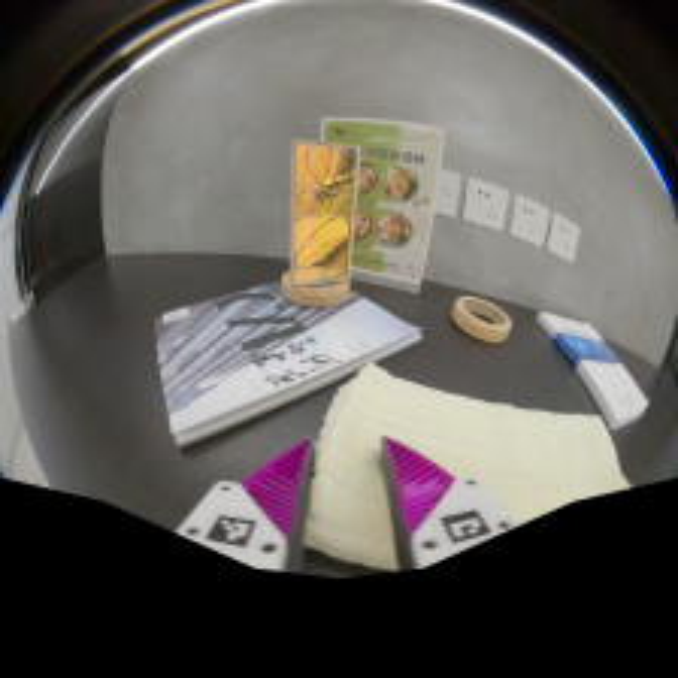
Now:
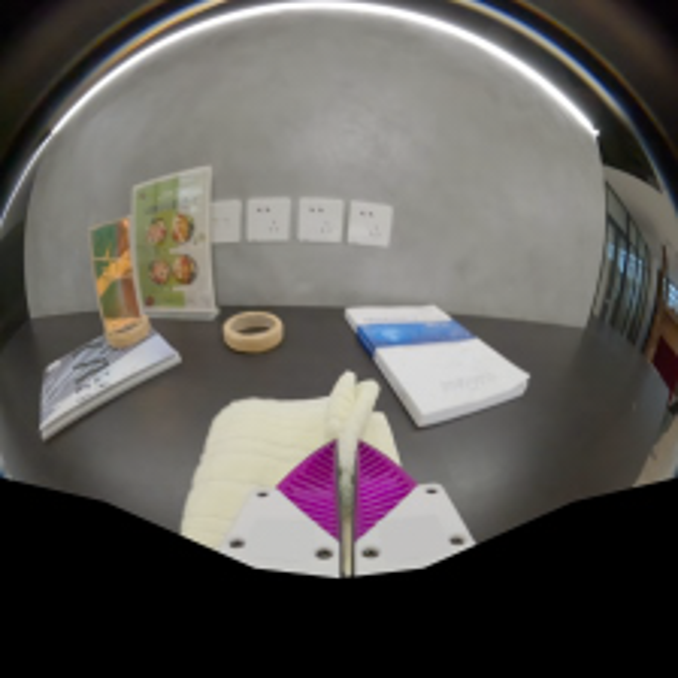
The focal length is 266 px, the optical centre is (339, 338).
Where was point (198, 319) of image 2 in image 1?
[398, 288]
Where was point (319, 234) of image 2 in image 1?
[527, 234]
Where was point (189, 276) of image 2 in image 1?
[398, 239]
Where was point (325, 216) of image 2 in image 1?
[534, 219]
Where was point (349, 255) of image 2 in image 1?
[543, 261]
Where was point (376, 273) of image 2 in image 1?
[559, 284]
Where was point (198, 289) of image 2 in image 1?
[405, 255]
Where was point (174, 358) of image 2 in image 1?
[415, 336]
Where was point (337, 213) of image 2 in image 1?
[543, 220]
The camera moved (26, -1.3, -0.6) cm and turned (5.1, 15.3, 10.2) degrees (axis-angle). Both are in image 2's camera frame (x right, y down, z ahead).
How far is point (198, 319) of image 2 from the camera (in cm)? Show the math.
Match in image 1: (398, 288)
Lens distortion: too large to triangulate
Depth: about 49.4 cm
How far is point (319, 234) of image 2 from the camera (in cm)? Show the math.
Match in image 1: (527, 234)
Lens distortion: too large to triangulate
Depth: about 50.6 cm
